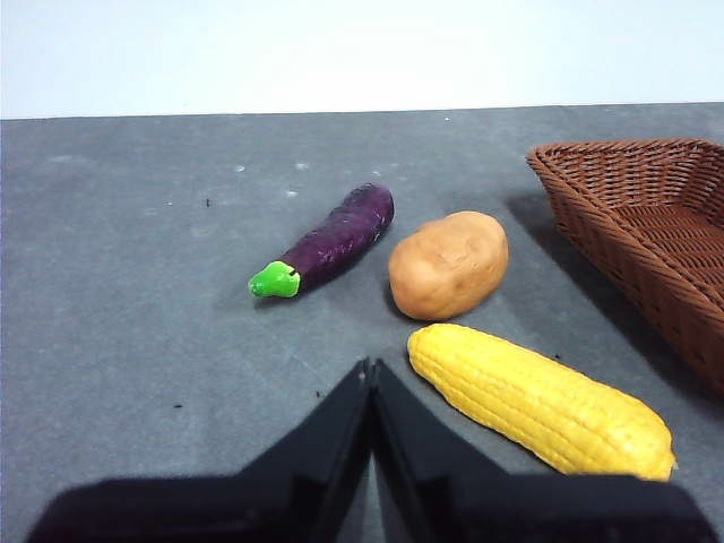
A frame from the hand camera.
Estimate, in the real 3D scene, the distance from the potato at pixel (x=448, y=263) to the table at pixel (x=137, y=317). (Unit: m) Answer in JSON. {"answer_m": 0.201}
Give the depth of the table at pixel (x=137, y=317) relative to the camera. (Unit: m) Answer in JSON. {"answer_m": 0.331}
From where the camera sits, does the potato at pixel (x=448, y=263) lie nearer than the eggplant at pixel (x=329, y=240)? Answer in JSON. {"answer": true}
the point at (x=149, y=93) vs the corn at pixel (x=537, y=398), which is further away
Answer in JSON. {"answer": "point at (x=149, y=93)"}
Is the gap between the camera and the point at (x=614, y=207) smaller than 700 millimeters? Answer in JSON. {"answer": true}
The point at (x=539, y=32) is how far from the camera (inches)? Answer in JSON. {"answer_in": 28.5}
